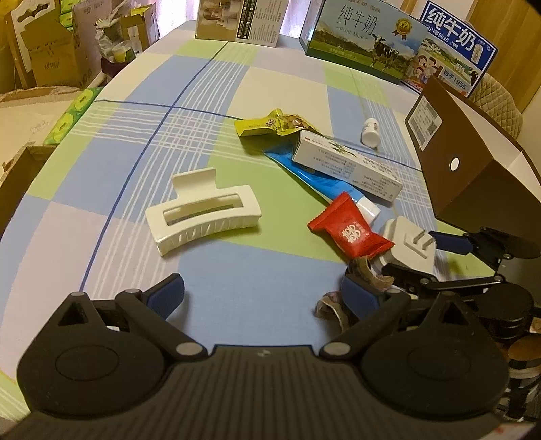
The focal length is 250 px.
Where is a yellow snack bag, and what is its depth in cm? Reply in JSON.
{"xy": [282, 124], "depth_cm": 27.9}
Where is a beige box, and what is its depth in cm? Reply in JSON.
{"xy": [314, 152], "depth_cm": 24.2}
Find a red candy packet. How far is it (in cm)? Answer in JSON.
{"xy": [340, 219], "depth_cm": 21.5}
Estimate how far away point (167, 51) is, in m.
0.384
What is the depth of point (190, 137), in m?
0.266
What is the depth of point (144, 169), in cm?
22.9
